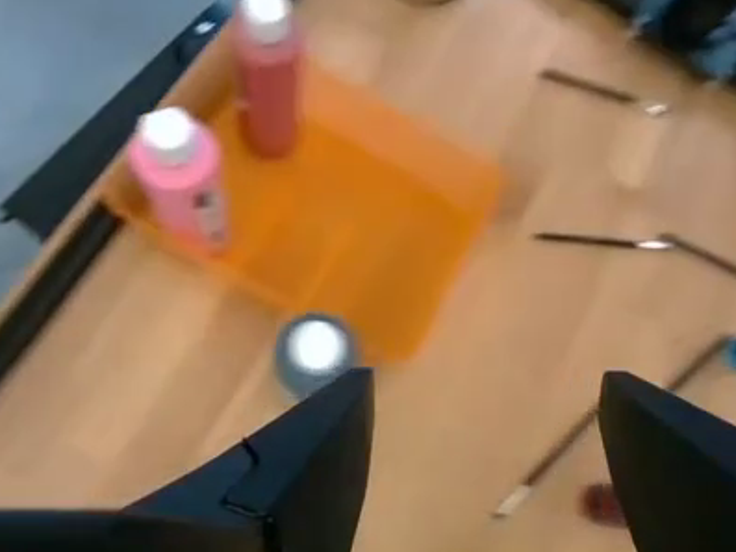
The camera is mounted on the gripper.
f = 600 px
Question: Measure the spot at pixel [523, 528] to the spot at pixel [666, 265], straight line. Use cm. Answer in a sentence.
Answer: The spot at pixel [666, 265] lies at a distance from the spot at pixel [523, 528] of about 28.5 centimetres.

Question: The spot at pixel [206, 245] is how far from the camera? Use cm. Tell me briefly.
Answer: The depth of the spot at pixel [206, 245] is 46.7 centimetres.

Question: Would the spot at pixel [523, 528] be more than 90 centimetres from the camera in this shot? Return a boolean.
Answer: False

